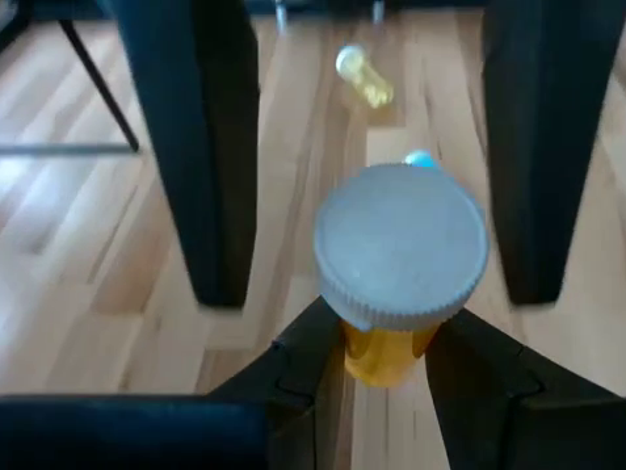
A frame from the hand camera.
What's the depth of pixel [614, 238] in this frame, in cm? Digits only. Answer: 26.0
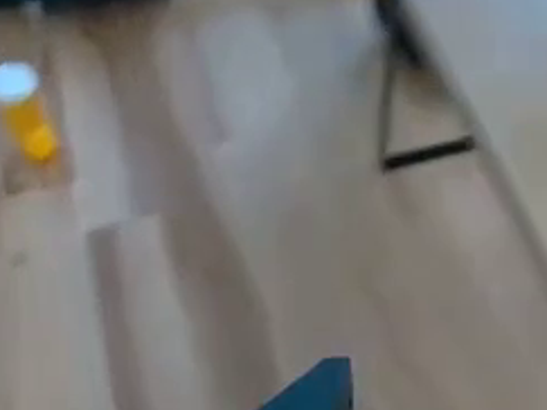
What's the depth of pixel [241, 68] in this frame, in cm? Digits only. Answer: 55.3
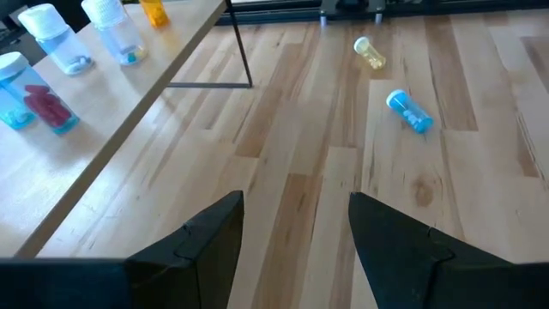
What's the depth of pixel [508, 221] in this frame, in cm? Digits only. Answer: 26.8
